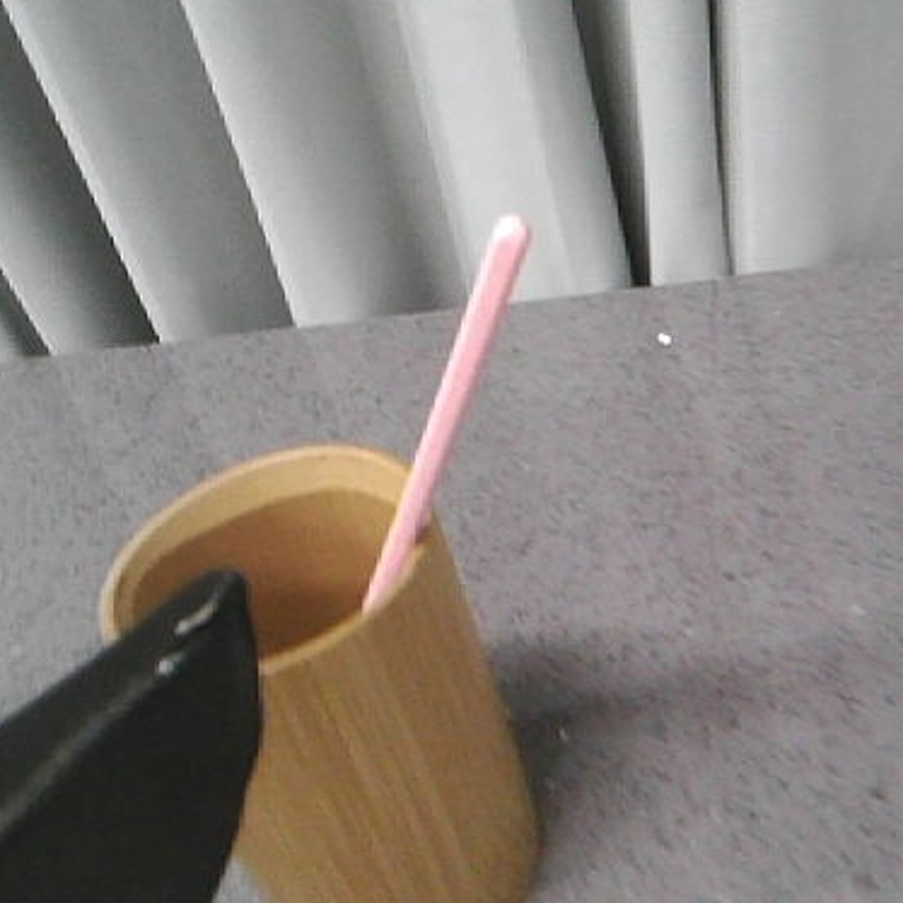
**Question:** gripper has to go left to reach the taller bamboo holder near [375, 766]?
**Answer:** yes

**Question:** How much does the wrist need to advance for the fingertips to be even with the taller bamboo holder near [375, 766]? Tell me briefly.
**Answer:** Looks like 5.1in.

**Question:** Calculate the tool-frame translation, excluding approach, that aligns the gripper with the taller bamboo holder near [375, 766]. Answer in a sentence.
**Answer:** You'd move 2.4in left and 4.9in down.

